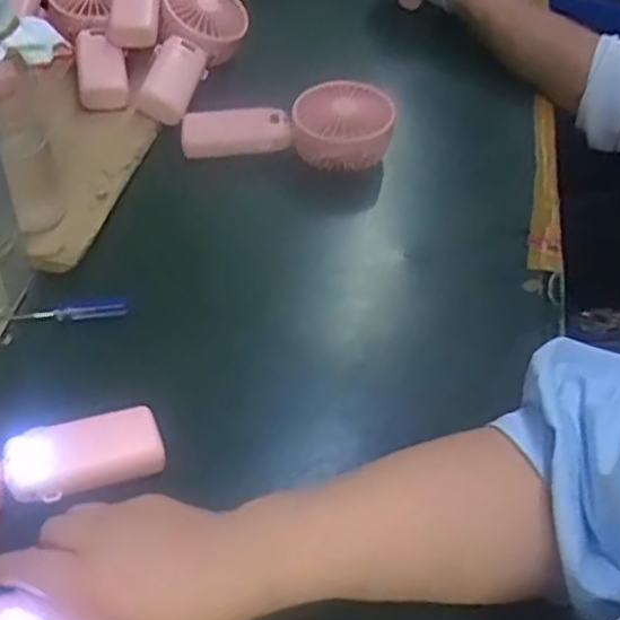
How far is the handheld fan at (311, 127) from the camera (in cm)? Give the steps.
Endpoints: (181, 124), (395, 124)
Actual span ≈ 19.0 cm
Span in pixels = 395 - 181 = 214 px
Focal length ≈ 750 px
Depth = focal length · actual span / span in pixels = 750 · 19.0 / 214 = 66.6 cm
